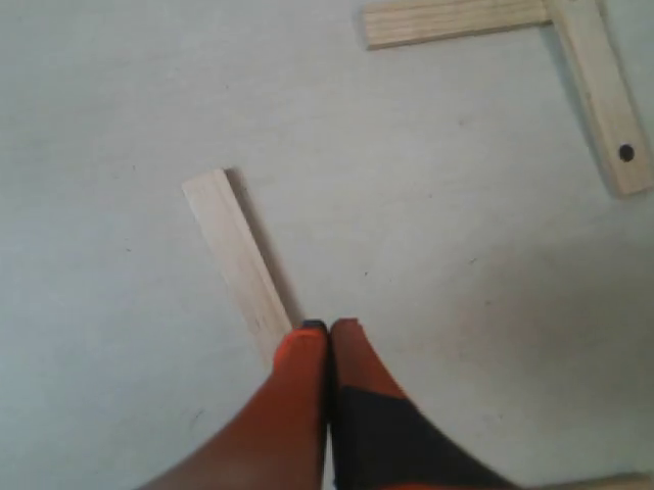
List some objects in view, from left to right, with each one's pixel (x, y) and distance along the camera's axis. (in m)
1. wooden strip: [215, 206]; 0.202 m
2. wooden strip: [613, 123]; 0.221 m

